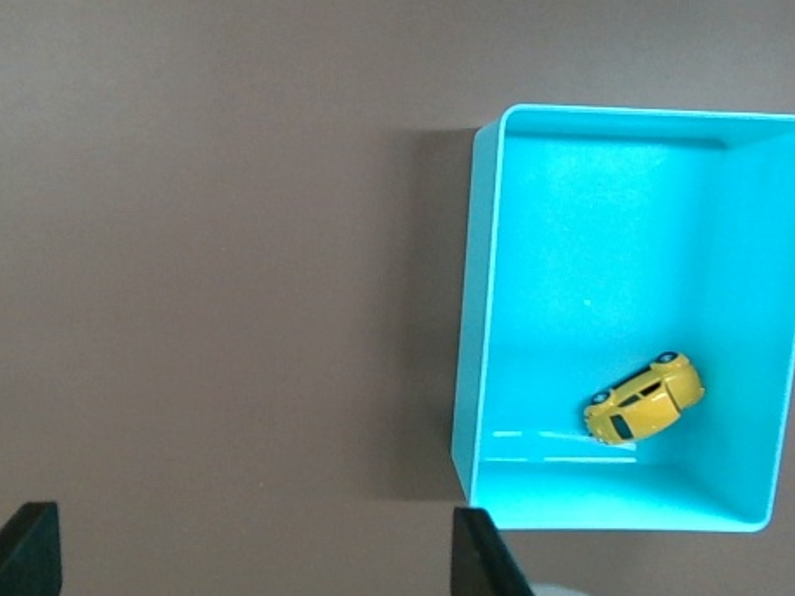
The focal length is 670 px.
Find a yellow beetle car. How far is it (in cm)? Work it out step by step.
Position in the image: (634, 409)
Edge pixels: (593, 434), (695, 371)
Size in the image = sqrt((695 - 593)**2 + (434 - 371)**2) = 120 px
Real size ~ 10.1 cm
Distance from the camera = focal length * real size / size in the image = 670 * 10.1 / 120 = 56.4 cm
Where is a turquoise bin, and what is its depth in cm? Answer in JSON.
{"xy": [634, 236], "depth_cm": 58.3}
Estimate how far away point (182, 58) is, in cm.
55.4
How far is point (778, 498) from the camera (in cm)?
62.7
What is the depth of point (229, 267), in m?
0.582
